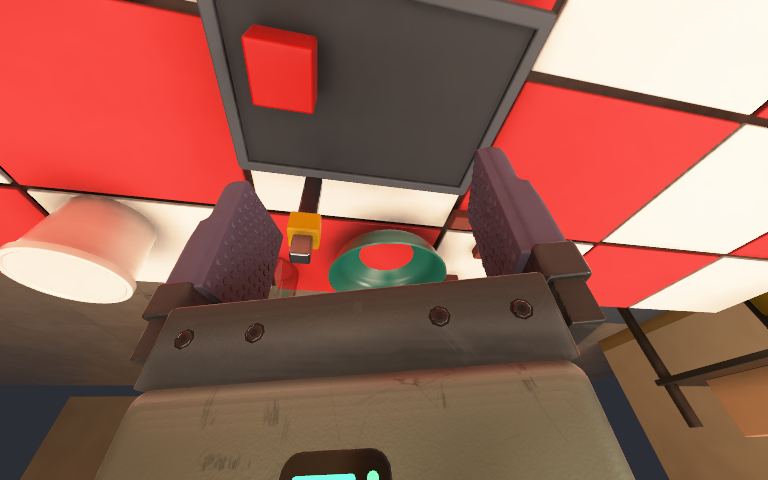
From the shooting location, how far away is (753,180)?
0.344 metres

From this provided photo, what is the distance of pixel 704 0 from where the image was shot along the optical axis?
20.6cm

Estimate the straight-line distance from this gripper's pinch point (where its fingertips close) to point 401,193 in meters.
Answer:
0.213

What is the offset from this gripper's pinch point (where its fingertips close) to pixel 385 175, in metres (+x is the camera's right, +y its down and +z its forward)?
(0.010, -0.044, 0.144)

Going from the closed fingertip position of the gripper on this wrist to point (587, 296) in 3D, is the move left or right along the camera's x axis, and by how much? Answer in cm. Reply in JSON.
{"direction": "right", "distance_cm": 5.8}

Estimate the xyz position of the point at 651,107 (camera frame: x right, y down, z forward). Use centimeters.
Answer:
(25.4, -12.6, 26.6)

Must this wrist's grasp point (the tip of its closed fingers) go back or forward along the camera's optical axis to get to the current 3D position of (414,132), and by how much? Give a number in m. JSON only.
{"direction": "forward", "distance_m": 0.110}

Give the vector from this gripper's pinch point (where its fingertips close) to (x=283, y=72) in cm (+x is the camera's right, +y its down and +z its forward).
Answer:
(-5.4, -8.4, 4.3)

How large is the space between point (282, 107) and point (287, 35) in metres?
0.041

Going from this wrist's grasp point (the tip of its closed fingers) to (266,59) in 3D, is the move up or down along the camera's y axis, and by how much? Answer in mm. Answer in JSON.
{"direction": "up", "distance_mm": 88}

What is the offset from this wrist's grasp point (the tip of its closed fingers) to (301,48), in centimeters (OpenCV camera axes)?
(-4.0, -9.3, 3.4)

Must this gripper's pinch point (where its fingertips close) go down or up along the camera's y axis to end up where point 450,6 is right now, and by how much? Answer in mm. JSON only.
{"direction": "up", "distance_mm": 124}

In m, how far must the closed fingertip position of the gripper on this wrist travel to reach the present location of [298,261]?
0.085

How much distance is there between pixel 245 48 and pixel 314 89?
4.4cm

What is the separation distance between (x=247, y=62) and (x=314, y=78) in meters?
0.040

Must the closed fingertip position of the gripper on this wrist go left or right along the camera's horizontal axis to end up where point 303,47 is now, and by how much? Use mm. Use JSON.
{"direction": "left", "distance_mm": 39}

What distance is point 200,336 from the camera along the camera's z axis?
6.7cm

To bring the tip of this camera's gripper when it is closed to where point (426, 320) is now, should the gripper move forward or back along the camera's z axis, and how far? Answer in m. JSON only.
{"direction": "back", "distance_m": 0.067}

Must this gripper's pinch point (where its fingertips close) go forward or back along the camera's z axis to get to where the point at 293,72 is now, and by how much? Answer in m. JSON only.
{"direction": "forward", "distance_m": 0.043}

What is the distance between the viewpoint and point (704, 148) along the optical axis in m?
0.303
